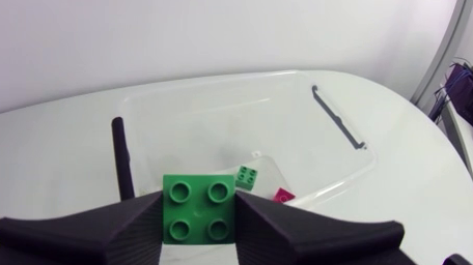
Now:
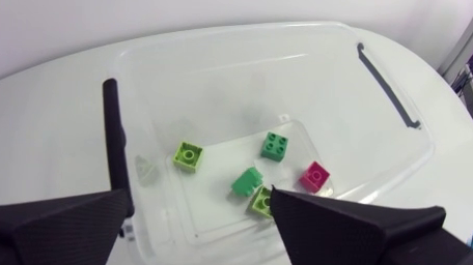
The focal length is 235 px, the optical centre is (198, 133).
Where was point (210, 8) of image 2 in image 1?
[195, 60]
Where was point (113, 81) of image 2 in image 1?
[120, 119]
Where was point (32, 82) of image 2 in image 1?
[38, 117]
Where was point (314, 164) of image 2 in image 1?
[280, 189]
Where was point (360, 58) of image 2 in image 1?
[314, 98]
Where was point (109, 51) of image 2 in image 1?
[107, 95]
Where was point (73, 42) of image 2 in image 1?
[75, 85]
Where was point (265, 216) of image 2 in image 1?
hidden
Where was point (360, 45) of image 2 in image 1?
[314, 87]
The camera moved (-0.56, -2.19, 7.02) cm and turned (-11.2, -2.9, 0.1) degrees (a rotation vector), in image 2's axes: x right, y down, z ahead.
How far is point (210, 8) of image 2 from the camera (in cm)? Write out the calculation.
Same point in image 1: (195, 60)
Lens distortion: too large to triangulate
Depth by eye ≈ 46.3 cm
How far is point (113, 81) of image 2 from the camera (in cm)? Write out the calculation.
Same point in image 1: (120, 119)
Lens distortion: too large to triangulate
Depth by eye ≈ 16.5 cm
